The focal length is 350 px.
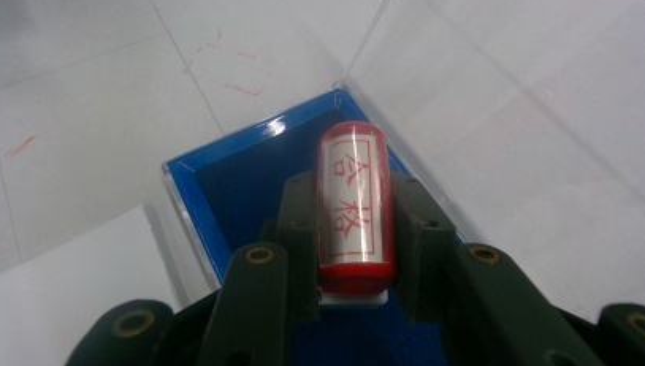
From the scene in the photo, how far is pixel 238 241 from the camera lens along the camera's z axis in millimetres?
125

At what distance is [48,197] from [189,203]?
2.64 inches

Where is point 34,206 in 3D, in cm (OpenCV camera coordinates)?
(-12.0, 1.0, 14.1)

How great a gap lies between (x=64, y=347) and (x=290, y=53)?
0.532ft

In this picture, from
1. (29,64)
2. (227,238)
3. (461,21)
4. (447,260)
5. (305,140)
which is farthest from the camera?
(461,21)

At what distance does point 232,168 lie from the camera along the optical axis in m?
0.137

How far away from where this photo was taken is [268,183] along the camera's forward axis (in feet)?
0.445

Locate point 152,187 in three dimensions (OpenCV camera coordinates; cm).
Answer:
(-7.4, 0.2, 14.8)

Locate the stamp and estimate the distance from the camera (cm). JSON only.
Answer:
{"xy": [354, 206], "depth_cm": 8.8}

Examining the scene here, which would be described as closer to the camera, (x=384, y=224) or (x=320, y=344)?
(x=384, y=224)

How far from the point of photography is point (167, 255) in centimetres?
13.4

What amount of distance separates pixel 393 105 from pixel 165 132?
0.368 ft

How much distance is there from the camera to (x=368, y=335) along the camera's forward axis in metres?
0.113

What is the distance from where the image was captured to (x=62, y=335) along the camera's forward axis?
11.9cm

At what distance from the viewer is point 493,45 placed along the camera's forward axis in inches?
7.83

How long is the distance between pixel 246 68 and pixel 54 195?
0.105m

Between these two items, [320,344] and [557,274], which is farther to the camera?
[557,274]

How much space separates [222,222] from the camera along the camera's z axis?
127mm
